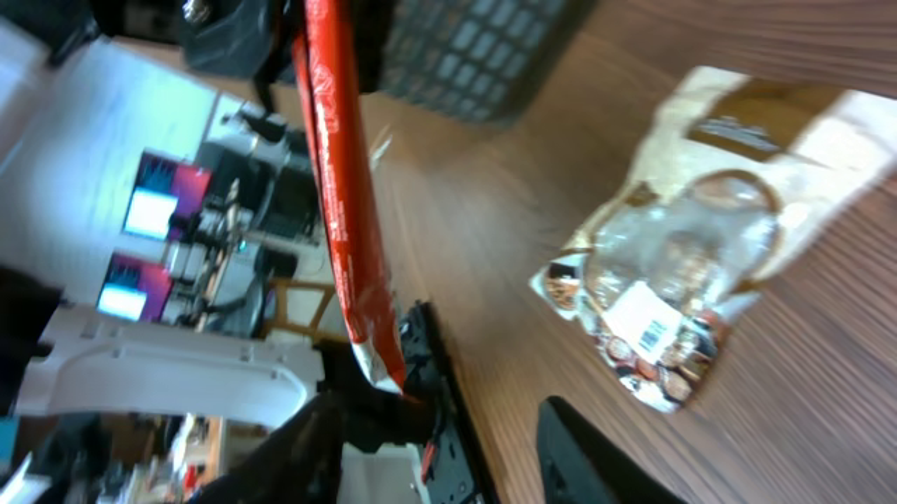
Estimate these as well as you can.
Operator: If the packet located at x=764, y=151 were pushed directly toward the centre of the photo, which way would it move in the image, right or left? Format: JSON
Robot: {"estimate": "left"}
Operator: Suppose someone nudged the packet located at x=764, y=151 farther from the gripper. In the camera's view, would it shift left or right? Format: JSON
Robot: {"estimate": "right"}
